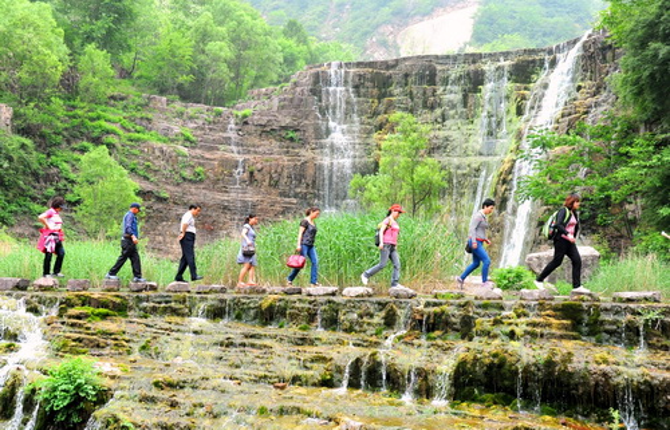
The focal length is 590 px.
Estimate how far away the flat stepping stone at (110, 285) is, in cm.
1117.2
